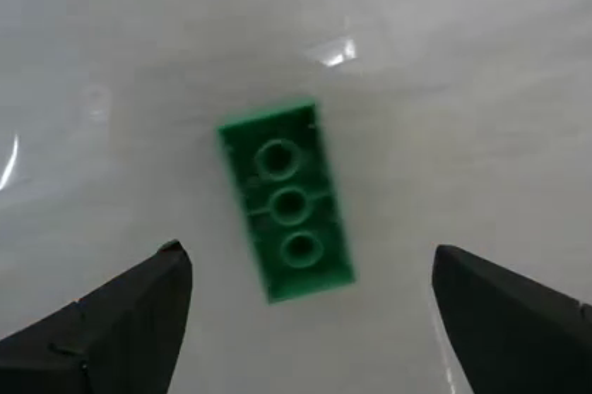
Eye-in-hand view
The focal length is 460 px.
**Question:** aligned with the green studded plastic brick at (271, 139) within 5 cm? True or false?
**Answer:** true

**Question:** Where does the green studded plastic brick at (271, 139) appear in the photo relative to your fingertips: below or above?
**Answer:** Above.

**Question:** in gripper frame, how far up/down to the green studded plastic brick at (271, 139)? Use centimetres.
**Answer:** 2.0 cm up.

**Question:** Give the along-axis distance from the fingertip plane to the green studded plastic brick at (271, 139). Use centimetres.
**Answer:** 4.0 cm.

